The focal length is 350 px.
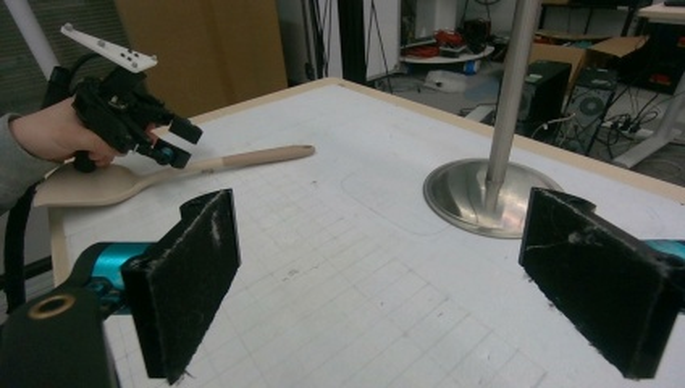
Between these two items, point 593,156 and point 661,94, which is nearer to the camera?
point 593,156

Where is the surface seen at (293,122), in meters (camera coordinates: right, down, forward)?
(-0.082, -0.119, 0.589)

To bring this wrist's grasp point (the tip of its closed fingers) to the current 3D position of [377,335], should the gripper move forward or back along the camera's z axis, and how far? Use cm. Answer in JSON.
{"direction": "forward", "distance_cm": 13.9}

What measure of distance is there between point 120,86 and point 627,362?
18.23 inches

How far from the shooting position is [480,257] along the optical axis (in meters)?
0.306

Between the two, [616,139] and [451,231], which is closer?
[451,231]

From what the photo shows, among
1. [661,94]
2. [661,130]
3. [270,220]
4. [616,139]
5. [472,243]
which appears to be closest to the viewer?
[472,243]

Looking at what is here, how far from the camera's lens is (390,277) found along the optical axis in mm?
295

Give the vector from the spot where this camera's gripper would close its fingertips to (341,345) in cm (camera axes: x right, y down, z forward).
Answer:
(-0.9, 10.1, 13.5)

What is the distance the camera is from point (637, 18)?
235.6 cm

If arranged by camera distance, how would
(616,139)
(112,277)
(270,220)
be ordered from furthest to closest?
(616,139), (270,220), (112,277)

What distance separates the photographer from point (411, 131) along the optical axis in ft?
1.721

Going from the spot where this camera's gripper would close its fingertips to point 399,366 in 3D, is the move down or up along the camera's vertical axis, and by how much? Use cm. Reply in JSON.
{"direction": "down", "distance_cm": 10.8}

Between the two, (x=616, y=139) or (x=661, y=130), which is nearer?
(x=661, y=130)

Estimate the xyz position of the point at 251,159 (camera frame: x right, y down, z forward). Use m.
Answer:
(-0.121, -0.045, 0.467)

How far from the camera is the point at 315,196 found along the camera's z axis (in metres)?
0.403

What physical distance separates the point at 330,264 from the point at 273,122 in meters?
0.353

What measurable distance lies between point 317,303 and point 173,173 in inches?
11.58

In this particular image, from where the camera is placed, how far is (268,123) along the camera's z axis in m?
0.592

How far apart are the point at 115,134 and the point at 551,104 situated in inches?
71.32

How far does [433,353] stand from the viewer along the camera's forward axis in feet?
0.778

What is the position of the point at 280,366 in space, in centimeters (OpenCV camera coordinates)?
(-4.2, 11.7, 23.7)

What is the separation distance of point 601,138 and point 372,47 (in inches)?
54.41

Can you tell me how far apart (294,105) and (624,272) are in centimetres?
62.8

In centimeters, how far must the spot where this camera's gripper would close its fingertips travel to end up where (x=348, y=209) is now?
26.5

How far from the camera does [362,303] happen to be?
275mm

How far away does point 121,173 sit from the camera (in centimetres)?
44.5
